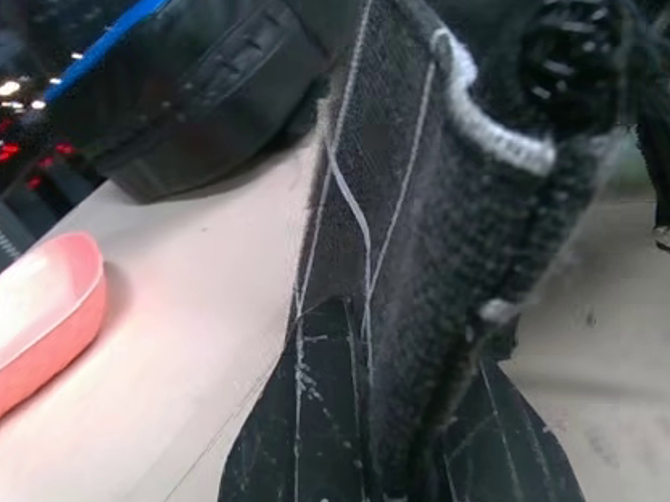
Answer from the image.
How far back from the lens is pixel column 171, row 36, in cm?
About 37.5 centimetres.
Work out how far pixel column 609, row 414 is from the camera's viewpoint. In cm, please.
About 15.7 centimetres.
How far does pixel column 200, row 372 lie from the point of view of this shot, in cm?
About 27.3 centimetres.
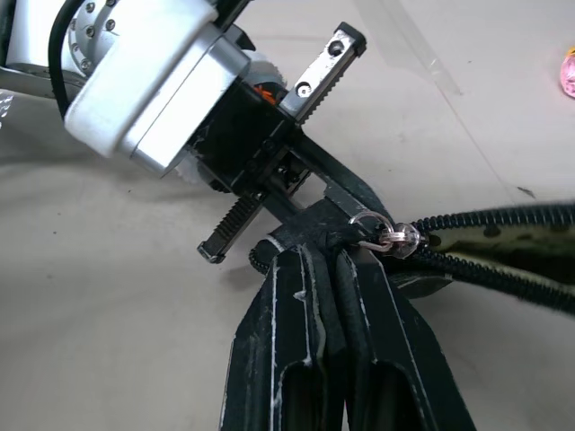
How far back from the lens is the silver zipper slider at column 395, row 241, in cm?
About 9.7 centimetres.
Work out how far pixel column 145, row 251 is from the camera's viewpoint. In cm, please.
About 20.2 centimetres.
How far does pixel column 343, row 402 lie from the point of view of this shot, in cm?
About 6.1 centimetres.
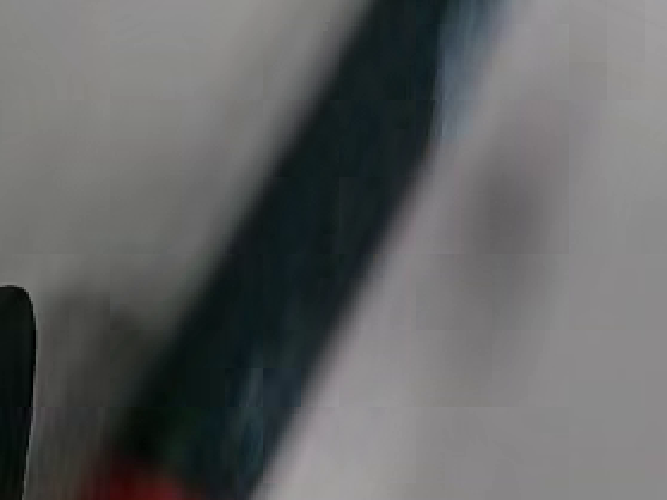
How far back from the lens is the red marker at column 288, row 336, in cm?
About 11.4 centimetres.
Work out how far pixel column 302, row 467 is from the camera's viewpoint. In cm, please.
About 11.5 centimetres.
How far does pixel column 161, row 348 lie from the point of view of this shot, in cm?
About 11.4 centimetres.
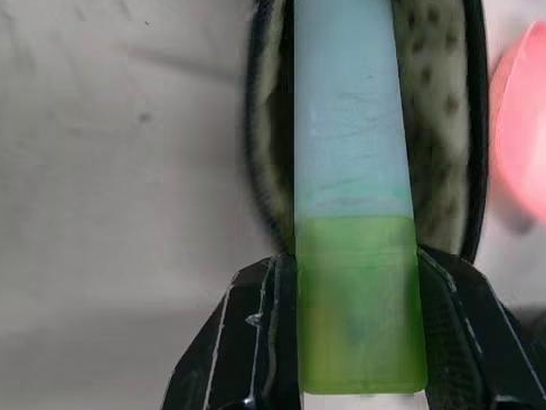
How far back from the lens is pixel column 149, row 127, in cm?
About 17.6 centimetres.
Work out how far pixel column 401, row 260 is from the camera's viewpoint. In cm, please.
About 8.8 centimetres.
How far does the highlighter at column 351, row 185 lie from the point of view of this shot, in cm?
About 9.5 centimetres.
